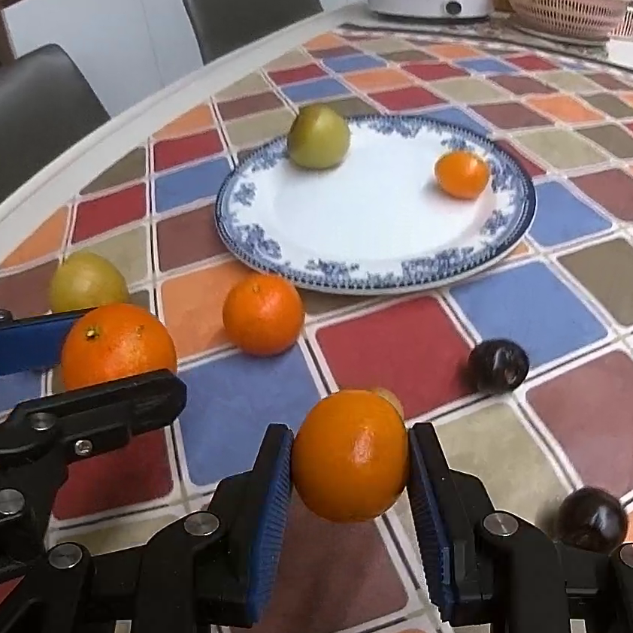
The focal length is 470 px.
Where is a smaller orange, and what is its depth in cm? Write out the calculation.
Pixel: (461, 173)
Opposite edges: (436, 161), (485, 186)
Span in the image = √((485 - 436)² + (186 - 161)²) = 55 px
Actual span ≈ 3.6 cm
Distance = focal length · actual span / span in the image = 470 · 3.6 / 55 = 30.8 cm
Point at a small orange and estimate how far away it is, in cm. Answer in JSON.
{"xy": [352, 440], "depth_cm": 10.8}
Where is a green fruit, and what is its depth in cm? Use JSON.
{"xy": [319, 139], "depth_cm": 31.4}
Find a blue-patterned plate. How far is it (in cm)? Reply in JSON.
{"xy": [369, 224], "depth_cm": 28.9}
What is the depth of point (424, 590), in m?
0.147
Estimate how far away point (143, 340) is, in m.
0.133
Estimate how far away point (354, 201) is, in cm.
30.8
